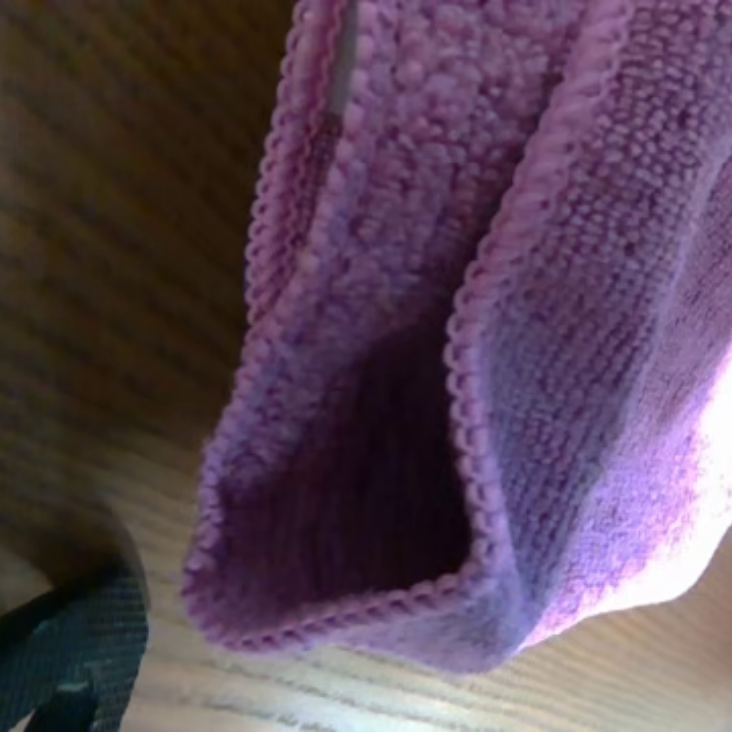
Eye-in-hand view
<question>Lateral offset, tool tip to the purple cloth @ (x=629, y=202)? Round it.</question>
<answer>2 centimeters right</answer>
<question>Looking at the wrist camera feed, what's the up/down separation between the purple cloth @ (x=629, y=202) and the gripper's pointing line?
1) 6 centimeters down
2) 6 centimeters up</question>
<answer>2)</answer>
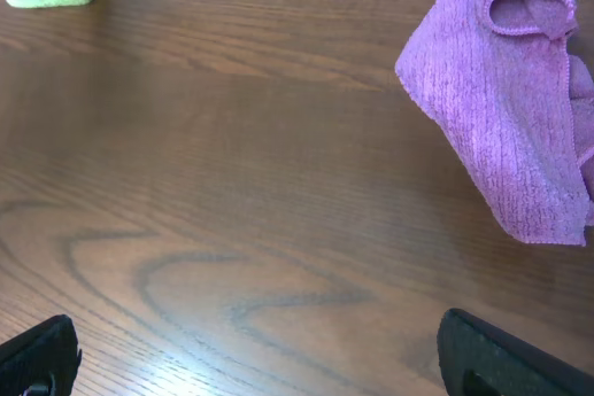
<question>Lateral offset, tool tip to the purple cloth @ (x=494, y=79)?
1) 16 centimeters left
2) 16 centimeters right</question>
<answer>2)</answer>
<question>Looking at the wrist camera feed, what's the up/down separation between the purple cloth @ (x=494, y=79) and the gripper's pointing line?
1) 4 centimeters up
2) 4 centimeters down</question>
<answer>1)</answer>
